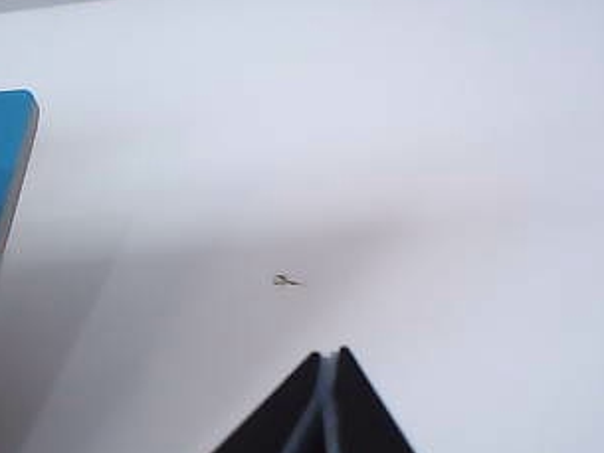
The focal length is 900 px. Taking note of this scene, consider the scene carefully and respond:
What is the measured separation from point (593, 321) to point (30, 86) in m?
0.323

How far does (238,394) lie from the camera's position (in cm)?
25.9

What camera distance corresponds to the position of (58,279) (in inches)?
12.72

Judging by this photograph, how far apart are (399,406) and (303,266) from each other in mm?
74

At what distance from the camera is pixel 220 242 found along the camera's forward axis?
0.323 metres

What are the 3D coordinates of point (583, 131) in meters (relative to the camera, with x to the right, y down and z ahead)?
(0.108, -0.037, 0.338)

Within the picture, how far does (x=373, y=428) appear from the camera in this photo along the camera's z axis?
0.092 metres

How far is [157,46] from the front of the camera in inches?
19.00

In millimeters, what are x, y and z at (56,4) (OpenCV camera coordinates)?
(-157, -143, 596)

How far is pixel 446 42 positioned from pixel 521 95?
0.223ft

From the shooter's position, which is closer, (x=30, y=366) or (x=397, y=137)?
(x=30, y=366)

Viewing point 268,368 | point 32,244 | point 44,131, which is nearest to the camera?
point 268,368

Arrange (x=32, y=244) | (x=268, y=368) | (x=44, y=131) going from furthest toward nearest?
(x=44, y=131) → (x=32, y=244) → (x=268, y=368)

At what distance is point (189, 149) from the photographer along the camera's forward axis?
0.384 m

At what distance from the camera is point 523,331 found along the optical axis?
25.6 centimetres

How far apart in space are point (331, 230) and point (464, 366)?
0.083 meters

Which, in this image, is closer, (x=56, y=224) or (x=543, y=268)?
(x=543, y=268)

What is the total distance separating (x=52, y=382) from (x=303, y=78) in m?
0.198

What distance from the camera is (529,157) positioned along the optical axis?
330 mm

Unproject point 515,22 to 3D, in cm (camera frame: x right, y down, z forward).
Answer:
(10.4, -9.9, 43.0)

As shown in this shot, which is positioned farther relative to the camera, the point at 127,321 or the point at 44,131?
the point at 44,131

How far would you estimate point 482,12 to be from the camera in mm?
446

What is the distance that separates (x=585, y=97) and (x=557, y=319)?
13.6 centimetres
